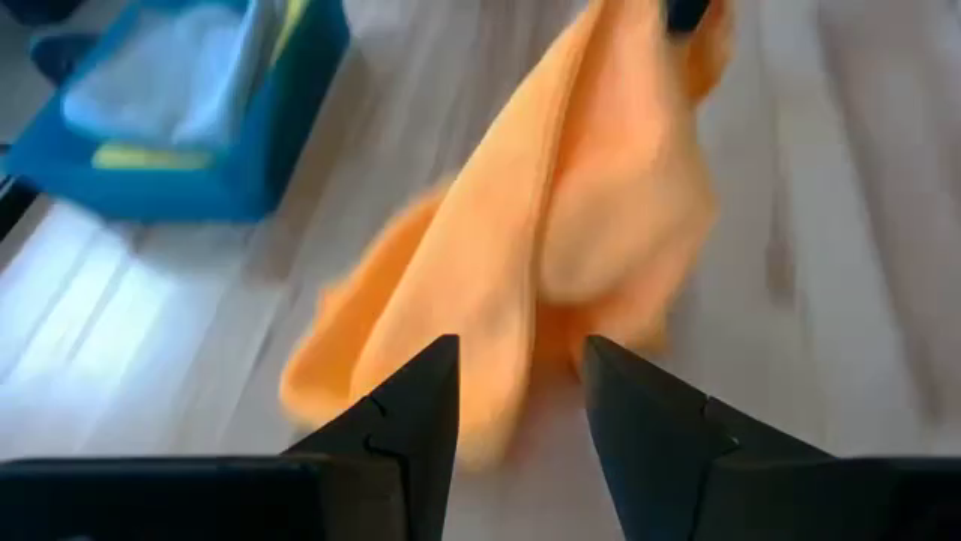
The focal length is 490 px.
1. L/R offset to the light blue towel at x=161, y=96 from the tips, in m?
Left: 0.249 metres.
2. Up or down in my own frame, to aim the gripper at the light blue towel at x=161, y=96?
Up.
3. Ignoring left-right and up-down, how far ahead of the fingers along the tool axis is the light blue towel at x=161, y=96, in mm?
281 millimetres.
